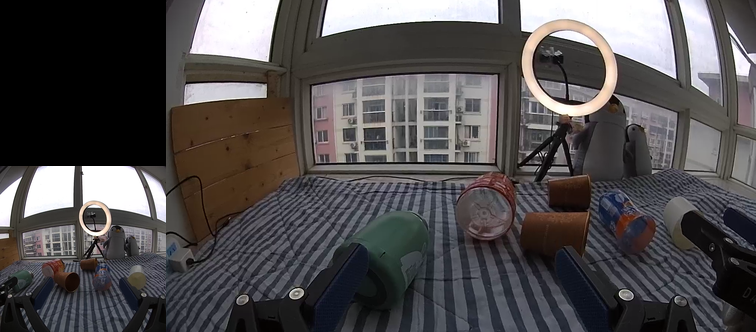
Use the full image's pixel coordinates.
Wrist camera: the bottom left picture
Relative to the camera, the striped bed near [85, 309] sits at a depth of 163 millimeters.
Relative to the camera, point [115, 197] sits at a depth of 623 millimeters.
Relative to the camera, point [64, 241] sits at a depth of 703 millimeters.
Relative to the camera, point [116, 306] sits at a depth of 160 millimeters.
